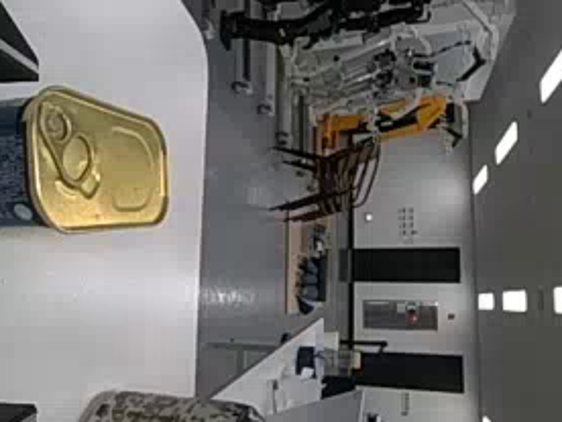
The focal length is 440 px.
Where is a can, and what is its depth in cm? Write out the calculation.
Position in the image: (53, 157)
Edges: (52, 88), (52, 227)
Size in pixels = 227 - 88 = 139 px
Real size: about 5.1 cm
Depth = focal length * real size / size in pixels = 440 * 5.1 / 139 = 16.1 cm
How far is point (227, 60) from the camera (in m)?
3.142
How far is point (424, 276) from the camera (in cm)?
819.2
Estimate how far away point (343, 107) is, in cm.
585.3
